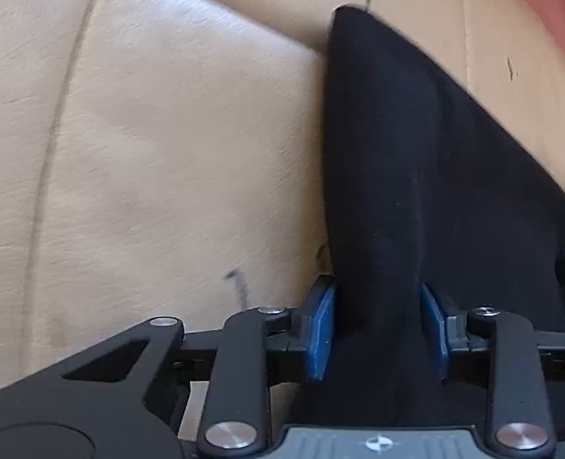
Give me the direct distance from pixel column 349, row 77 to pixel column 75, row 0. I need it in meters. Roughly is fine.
0.10
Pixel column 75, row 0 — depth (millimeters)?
124
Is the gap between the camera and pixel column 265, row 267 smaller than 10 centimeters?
No.
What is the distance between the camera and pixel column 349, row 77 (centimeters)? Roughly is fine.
17
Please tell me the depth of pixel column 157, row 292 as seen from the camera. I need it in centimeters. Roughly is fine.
14
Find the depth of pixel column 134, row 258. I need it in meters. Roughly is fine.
0.13
